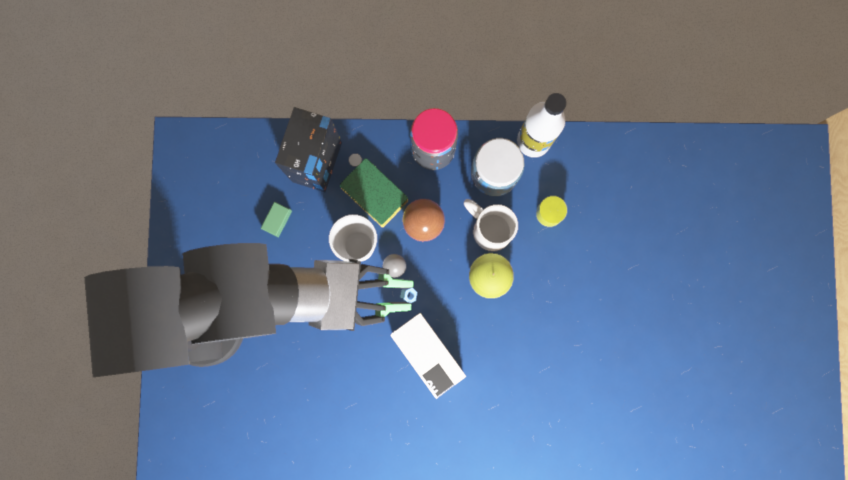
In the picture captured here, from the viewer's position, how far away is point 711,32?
221.2 centimetres

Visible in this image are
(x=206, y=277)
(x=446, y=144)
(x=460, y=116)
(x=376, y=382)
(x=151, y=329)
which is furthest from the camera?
(x=460, y=116)

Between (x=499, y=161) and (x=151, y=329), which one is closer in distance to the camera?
(x=151, y=329)

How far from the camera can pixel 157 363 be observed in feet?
2.596

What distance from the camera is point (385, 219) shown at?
1.317 meters

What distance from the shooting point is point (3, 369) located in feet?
6.904

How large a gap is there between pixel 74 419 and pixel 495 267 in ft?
4.638

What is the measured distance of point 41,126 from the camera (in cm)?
218.0

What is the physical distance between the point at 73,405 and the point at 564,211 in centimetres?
151.0

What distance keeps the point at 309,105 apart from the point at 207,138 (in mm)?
849

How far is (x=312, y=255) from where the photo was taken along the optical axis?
52.80 inches

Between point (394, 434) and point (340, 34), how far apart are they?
1302 millimetres

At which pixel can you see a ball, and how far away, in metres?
[423,220], 1.276 metres

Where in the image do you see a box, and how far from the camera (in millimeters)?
(428,355), 1243 millimeters

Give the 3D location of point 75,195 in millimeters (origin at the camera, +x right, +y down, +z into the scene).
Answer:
(-975, -125, 2158)

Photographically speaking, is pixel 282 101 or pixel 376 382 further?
pixel 282 101

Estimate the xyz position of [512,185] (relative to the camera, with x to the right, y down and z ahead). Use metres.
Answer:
(0.147, -0.091, 1.282)

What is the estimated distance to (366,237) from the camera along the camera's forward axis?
4.398 feet

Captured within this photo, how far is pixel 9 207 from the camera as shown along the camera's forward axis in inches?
84.80
